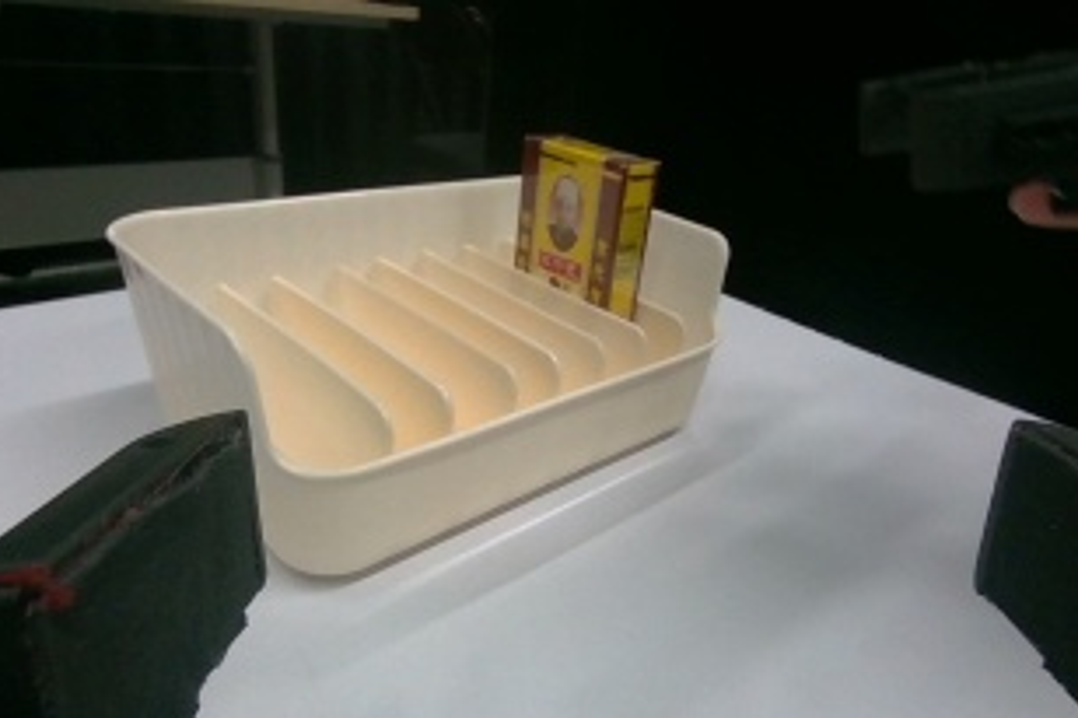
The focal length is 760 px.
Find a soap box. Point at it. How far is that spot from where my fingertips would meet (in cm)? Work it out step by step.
Where the fingertips would meet: pixel (614, 471), depth ≈ 11.4 cm
Soap box: pixel (589, 187), depth ≈ 32.2 cm
Forward = object depth - fingertip depth = 32.2 - 11.4 = 20.8 cm
Right of the fingertips ≈ 0.7 cm
Down from the fingertips ≈ -10.6 cm
Distance = sqrt(forward^2 + right^2 + down^2) = sqrt(20.8^2 + 0.7^2 + (-10.6)^2) = 23.4 cm
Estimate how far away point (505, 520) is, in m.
0.300
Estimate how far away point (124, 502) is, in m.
0.065
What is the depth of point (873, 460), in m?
0.377
